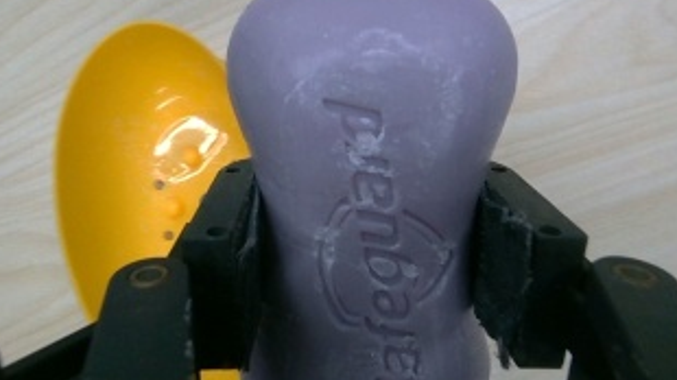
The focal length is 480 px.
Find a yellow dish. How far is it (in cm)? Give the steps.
Pixel: (132, 169)
Edge pixels: (62, 234), (211, 52)
Span in the image = sqrt((211 - 62)^2 + (234 - 52)^2) = 235 px
True span: about 8.2 cm
Depth = focal length * true span / span in the image = 480 * 8.2 / 235 = 16.7 cm
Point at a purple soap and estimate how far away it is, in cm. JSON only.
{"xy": [370, 182], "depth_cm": 6.5}
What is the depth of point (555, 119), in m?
0.200
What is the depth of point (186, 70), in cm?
17.3
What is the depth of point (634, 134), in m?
0.198
